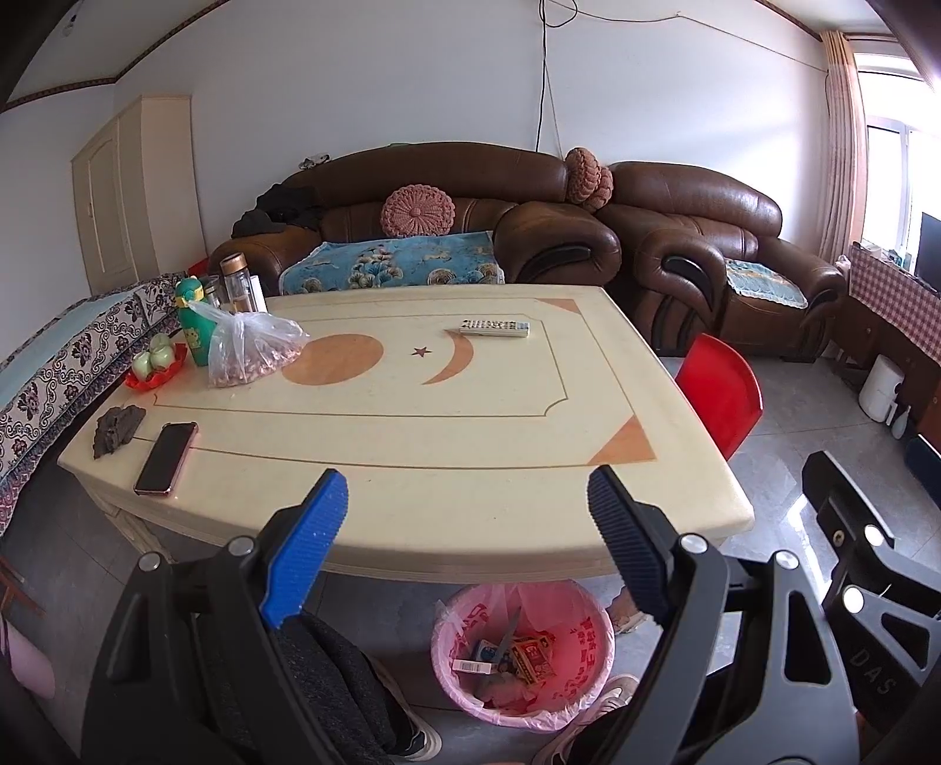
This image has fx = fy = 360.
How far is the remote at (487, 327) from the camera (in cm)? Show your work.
Physical size ≈ 14.3 cm
Edges: (459, 326), (529, 329)
Size in pixels = √((529 - 459)² + (329 - 326)²) = 70 px
Distance = focal length × physical size / size in pixels = 360 × 14.3 / 70 = 73.5 cm
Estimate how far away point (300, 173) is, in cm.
178.8
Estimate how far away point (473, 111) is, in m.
1.737
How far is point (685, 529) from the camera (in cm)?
34.2
